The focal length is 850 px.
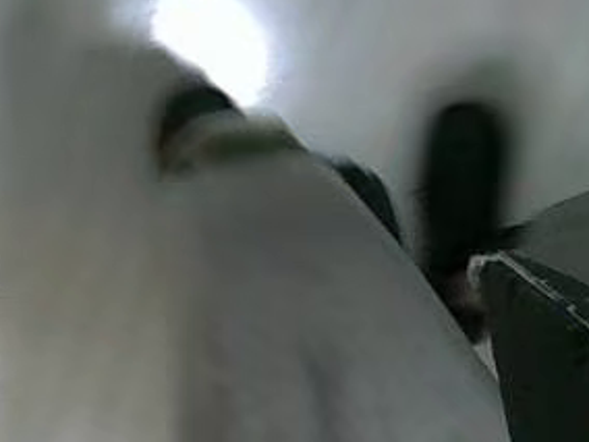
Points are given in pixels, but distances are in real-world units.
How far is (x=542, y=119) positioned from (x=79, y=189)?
34.1 cm

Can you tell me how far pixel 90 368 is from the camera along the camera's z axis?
0.642 meters

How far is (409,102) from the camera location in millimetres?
627

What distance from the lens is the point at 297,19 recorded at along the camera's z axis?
60.2cm

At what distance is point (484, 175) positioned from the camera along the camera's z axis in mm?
644

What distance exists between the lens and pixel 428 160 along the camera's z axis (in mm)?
637

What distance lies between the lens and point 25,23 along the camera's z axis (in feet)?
1.897

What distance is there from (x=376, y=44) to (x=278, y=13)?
0.074 metres

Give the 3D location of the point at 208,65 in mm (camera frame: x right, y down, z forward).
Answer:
(-62, -113, 603)

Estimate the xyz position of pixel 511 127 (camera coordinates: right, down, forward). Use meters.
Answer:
(0.156, -0.069, 0.641)

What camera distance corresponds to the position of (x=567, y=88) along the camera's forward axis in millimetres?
641

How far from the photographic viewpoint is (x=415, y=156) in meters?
0.635

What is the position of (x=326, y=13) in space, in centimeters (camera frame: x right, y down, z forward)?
(2.2, -14.8, 60.3)

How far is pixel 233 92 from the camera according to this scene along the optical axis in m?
0.608
